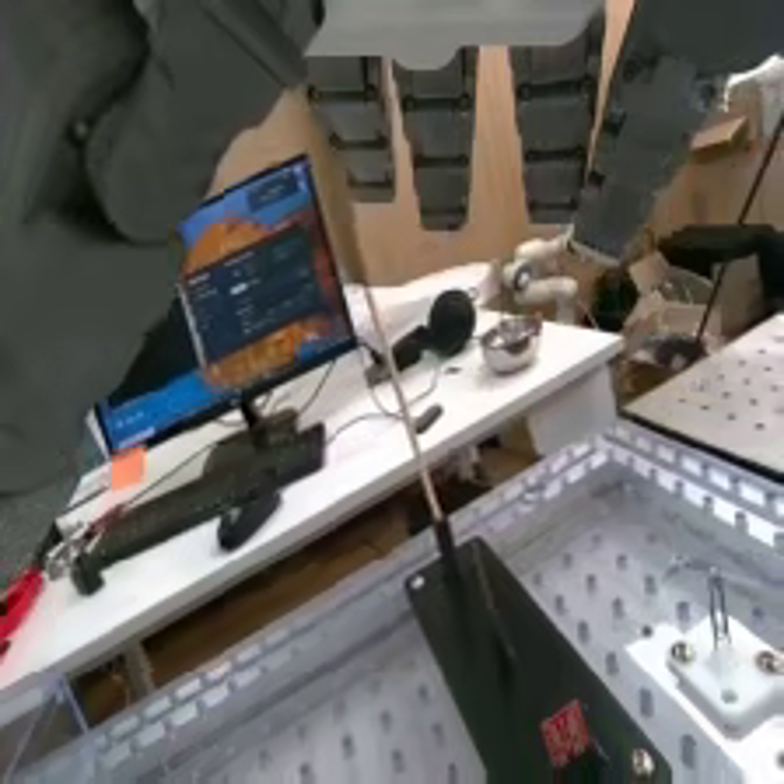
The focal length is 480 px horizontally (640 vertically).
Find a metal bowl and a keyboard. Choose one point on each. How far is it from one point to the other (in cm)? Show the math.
Metal bowl: at (509, 348), depth: about 84.0 cm
Keyboard: at (145, 526), depth: about 85.2 cm
Offset in the image plane: about 68.9 cm
Depth offset = 85.2 - 84.0 = 1.2 cm
Total distance = sqrt(offset in the image plane^2 + depth offset^2) = sqrt(68.9^2 + 1.2^2) = 68.9 cm
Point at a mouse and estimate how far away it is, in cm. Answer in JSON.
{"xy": [239, 526], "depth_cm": 69.5}
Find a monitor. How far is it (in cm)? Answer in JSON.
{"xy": [260, 302], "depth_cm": 100.3}
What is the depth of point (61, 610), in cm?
74.0
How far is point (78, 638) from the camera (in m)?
0.65
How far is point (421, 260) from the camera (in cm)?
266.3
